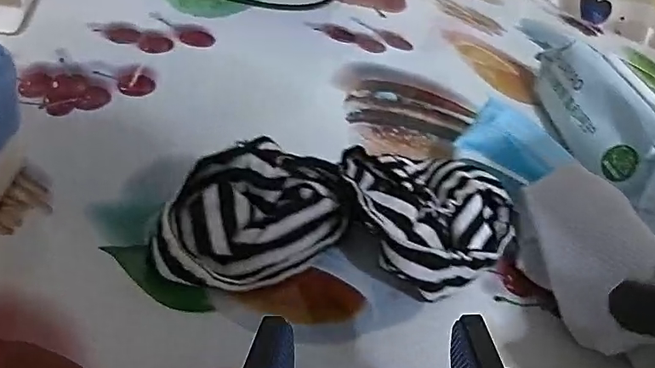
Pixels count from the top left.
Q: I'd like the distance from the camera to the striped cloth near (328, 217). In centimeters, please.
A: 19.5
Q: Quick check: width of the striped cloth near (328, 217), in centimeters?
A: 5.0
